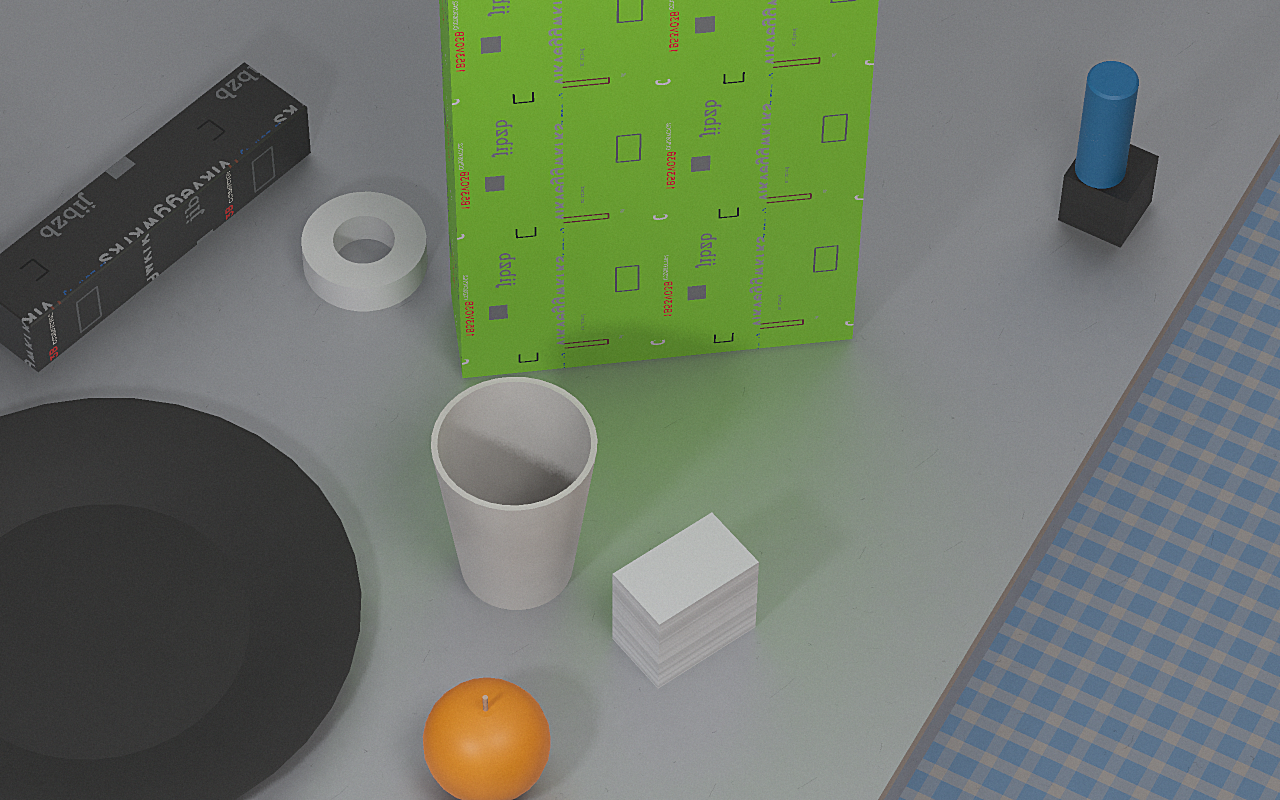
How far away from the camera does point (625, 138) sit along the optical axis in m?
2.09

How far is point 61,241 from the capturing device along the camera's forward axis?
2228mm

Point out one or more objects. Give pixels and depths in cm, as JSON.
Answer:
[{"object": "cup", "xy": [515, 466], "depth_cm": 214.1}]

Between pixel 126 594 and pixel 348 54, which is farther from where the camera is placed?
pixel 348 54

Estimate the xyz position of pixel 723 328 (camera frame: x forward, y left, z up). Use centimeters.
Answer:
(222.1, -4.3, 3.6)

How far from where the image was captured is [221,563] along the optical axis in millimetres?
2150

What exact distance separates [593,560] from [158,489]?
0.22m

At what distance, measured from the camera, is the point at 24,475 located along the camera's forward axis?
2.17 meters

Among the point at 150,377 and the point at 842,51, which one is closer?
the point at 842,51

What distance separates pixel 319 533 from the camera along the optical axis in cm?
214.6

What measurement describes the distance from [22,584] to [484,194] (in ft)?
0.98

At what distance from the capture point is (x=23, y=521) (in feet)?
7.10

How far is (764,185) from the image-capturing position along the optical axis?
7.000ft

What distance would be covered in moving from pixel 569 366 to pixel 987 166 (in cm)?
25.9

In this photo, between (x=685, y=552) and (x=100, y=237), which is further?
(x=100, y=237)

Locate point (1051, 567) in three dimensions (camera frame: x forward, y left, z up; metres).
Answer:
(2.927, -0.276, -0.112)

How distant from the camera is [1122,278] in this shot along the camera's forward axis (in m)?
2.27

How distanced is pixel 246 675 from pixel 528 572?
14.5cm
